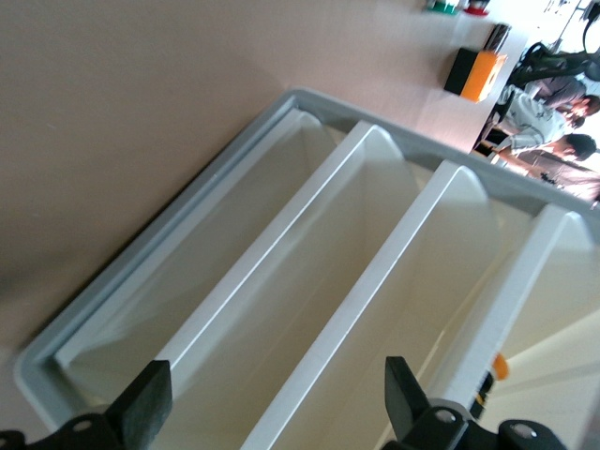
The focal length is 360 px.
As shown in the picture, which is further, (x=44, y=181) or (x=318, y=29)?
(x=318, y=29)

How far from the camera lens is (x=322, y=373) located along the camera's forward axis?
19.0 centimetres

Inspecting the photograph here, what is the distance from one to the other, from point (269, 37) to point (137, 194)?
0.148 m

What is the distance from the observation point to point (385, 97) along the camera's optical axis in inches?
18.99

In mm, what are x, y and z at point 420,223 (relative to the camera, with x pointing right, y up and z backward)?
(72, 3, -221)

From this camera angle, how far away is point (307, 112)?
11.78 inches

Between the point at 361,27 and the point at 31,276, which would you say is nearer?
the point at 31,276

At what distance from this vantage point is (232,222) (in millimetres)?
273

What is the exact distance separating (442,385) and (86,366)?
220 mm

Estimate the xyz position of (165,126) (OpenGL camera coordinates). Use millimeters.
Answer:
(-89, 67, -234)

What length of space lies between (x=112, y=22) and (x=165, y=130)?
0.069 metres

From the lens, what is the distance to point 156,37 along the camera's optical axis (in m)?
0.200

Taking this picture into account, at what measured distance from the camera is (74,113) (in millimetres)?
186

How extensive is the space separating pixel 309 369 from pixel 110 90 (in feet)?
0.594

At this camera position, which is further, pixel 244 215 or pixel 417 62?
pixel 417 62

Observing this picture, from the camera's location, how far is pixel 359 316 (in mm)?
198

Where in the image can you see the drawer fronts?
[310,310]

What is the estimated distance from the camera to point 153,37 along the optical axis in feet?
0.651
